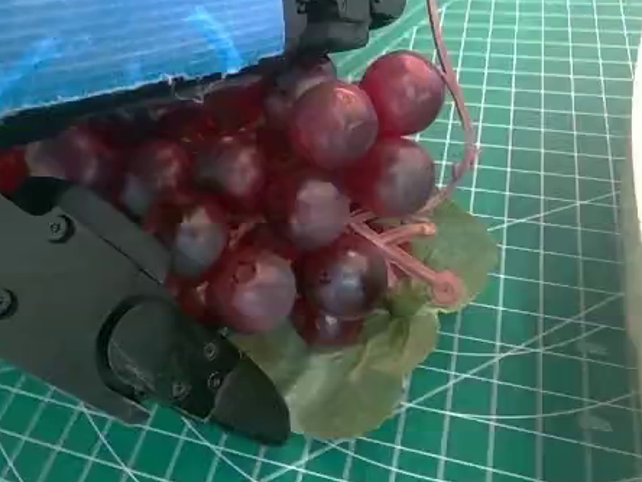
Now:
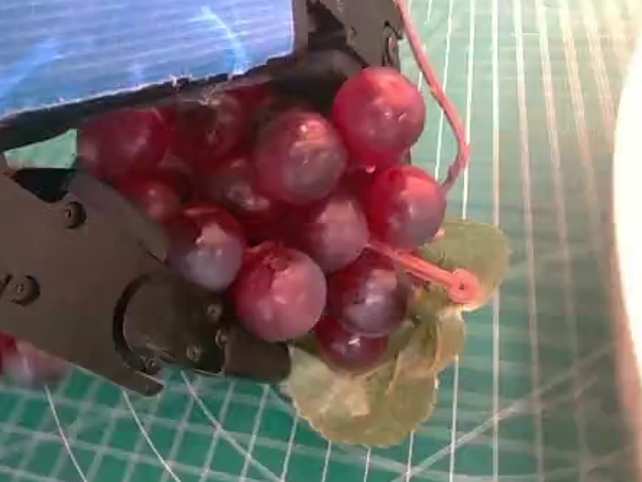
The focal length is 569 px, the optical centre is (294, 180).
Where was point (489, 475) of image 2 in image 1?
[486, 415]
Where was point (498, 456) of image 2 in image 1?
[496, 398]
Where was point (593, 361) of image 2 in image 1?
[600, 308]
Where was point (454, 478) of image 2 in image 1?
[450, 415]
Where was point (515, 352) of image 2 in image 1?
[521, 300]
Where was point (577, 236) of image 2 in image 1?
[592, 189]
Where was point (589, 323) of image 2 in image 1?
[599, 273]
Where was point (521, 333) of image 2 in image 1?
[527, 280]
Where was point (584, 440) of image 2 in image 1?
[587, 385]
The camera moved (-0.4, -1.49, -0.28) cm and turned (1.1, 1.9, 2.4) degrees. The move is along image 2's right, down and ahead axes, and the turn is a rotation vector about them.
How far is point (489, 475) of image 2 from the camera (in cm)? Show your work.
In image 1: (486, 415)
Lens distortion: small
Corrected for the turn = (486, 415) rotated by (-1.1, -1.9, -2.4) degrees = (476, 417)
Parallax in y = 417 - 475 = -58 px
Pixels from centre = 417 - 180 = 237 px
Depth = (focal length * move down - pixels from centre * move ahead) / parallax = (569 * (-1.49) - 237 * (-0.28)) / (-58) = (-847.81 - (-66.36)) / (-58) = -781.45 / (-58) = 13.5 cm
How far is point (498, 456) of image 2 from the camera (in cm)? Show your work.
In image 1: (496, 398)
Lens distortion: small
Corrected for the turn = (496, 398) rotated by (-1.1, -1.9, -2.4) degrees = (485, 400)
Parallax in y = 400 - 456 = -56 px
Pixels from centre = 400 - 180 = 220 px
Depth = (focal length * move down - pixels from centre * move ahead) / parallax = (569 * (-1.49) - 220 * (-0.28)) / (-56) = (-847.81 - (-61.6)) / (-56) = -786.21 / (-56) = 14.0 cm
